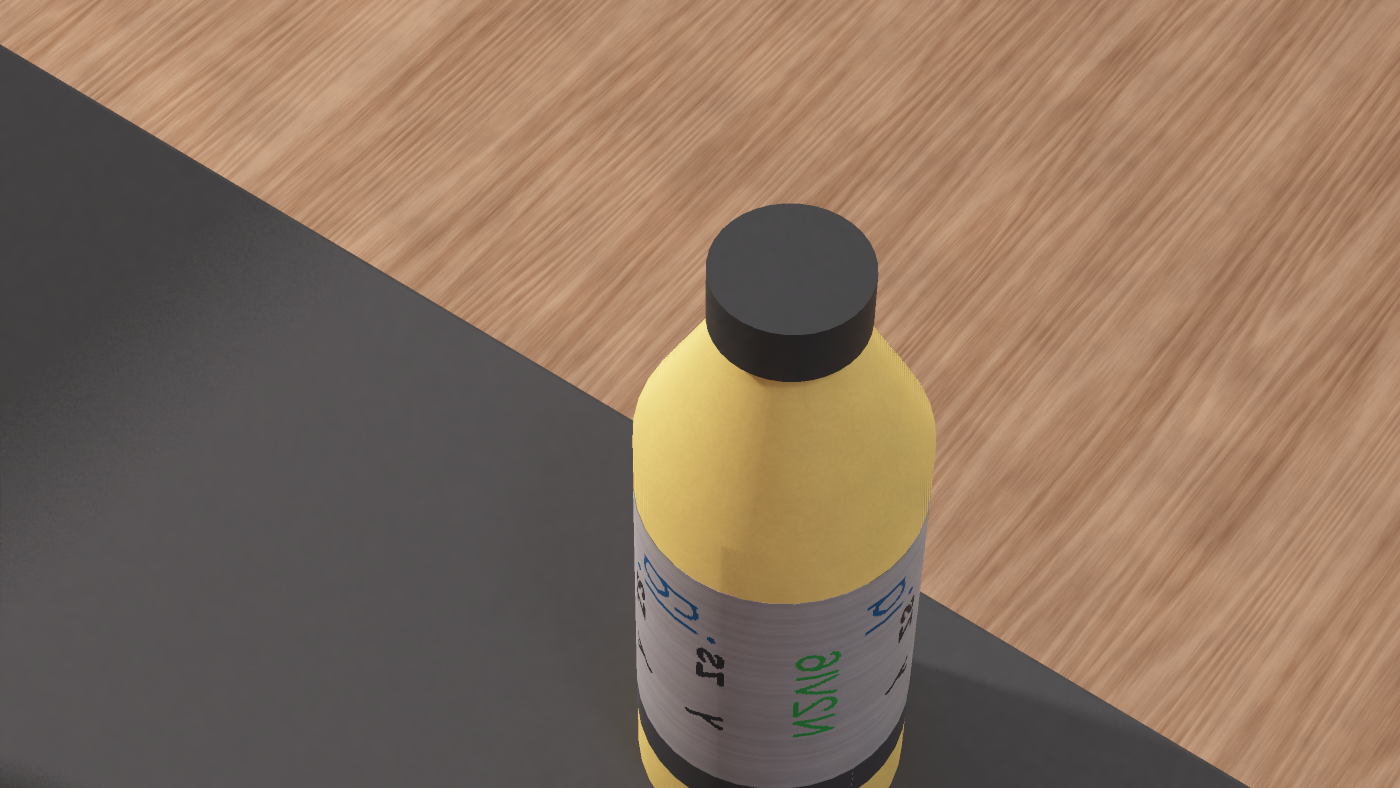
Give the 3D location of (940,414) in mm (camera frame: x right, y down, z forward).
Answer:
(151, 13, 1860)

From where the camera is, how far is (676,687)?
584mm

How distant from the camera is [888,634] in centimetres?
57.0

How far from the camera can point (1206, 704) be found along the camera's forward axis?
1730 millimetres

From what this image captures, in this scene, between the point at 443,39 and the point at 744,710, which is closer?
the point at 744,710

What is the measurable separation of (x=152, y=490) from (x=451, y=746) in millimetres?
98

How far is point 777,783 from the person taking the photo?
0.597 metres

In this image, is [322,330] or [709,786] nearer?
[709,786]

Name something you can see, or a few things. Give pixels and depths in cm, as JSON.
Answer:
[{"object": "bottle", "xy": [780, 520], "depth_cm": 53.0}]

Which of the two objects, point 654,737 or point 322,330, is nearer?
point 654,737

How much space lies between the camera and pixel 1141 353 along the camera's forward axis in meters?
1.891

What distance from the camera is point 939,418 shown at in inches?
73.15

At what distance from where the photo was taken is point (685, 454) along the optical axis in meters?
0.534

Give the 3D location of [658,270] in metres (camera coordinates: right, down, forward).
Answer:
(-0.027, -0.081, 1.931)

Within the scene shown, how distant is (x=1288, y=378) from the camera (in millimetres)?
1879

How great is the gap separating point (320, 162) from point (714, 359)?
149.2 cm

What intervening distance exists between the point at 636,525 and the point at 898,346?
133.7cm

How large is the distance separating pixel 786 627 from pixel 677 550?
2.6 cm
